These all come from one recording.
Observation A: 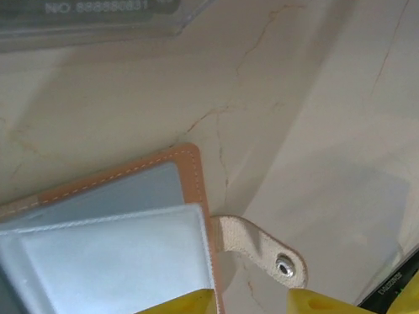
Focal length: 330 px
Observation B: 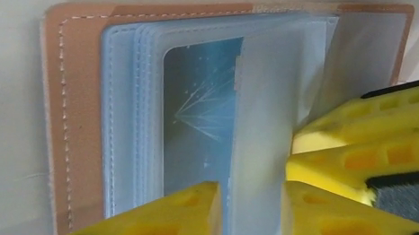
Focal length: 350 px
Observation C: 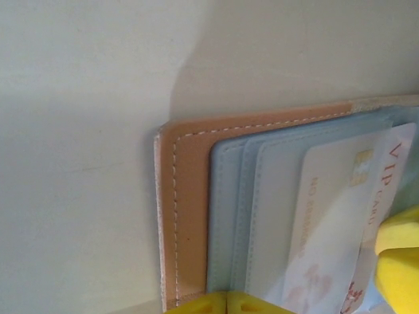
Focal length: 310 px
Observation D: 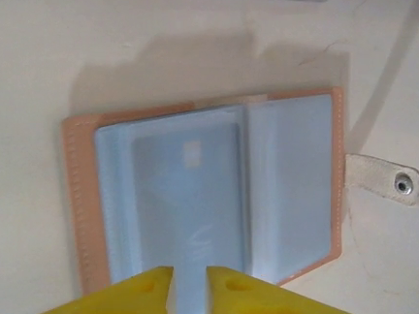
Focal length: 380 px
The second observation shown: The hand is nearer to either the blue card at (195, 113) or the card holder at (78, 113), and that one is the blue card.
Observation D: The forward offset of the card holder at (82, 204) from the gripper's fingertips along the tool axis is 5 cm.
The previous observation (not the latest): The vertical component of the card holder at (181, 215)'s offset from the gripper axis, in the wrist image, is 3 cm up.
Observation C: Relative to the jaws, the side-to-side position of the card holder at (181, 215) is 1 cm left.
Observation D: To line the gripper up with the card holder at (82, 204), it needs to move 4 cm left.
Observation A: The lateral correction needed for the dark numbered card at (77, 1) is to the left.
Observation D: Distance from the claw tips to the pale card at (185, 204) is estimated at 7 cm.
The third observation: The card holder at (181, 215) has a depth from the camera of 7 cm.
